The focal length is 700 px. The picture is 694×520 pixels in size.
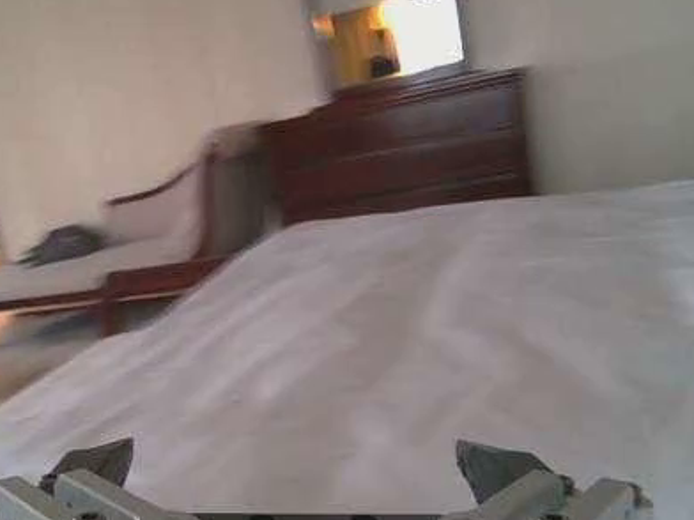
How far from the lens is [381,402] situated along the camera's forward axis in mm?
617

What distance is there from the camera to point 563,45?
3235mm

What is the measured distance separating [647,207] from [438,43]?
7.622 ft

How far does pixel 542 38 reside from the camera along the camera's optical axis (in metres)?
3.251

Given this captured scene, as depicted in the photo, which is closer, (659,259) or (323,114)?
(659,259)

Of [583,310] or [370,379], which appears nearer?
[370,379]

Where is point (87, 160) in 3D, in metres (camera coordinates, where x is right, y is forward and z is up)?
(-1.524, 3.960, 0.589)

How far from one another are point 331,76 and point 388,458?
10.249 feet

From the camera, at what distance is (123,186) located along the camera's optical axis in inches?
155.32

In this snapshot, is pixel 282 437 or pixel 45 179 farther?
pixel 45 179

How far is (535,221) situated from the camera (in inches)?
46.90

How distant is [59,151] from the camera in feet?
13.111

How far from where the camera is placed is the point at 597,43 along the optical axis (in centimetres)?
320.4

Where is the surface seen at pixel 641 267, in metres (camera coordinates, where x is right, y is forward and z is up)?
(0.339, 0.850, -0.011)

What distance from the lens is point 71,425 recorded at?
2.240ft

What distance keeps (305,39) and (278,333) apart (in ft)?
9.513

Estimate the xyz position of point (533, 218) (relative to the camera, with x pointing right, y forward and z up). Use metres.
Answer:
(0.309, 1.211, 0.068)

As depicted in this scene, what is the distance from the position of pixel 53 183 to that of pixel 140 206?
2.286 ft

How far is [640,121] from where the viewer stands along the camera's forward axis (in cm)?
323.7

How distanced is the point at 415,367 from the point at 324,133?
2.509 metres

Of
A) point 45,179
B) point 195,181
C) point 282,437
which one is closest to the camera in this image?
point 282,437

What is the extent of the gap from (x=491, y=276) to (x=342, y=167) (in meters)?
2.242

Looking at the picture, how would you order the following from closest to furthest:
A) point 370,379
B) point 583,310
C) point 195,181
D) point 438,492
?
point 438,492
point 370,379
point 583,310
point 195,181
